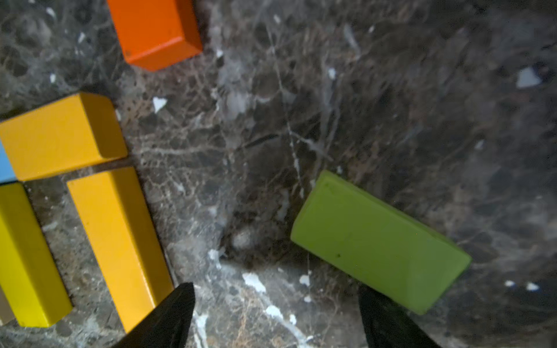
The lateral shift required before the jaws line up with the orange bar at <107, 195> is 8.4 cm left.
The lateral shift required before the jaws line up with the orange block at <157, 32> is 4.7 cm left.
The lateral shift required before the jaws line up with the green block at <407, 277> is 5.2 cm right.
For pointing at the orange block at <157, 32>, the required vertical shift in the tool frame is up.
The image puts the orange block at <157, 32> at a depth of 7.6 cm.
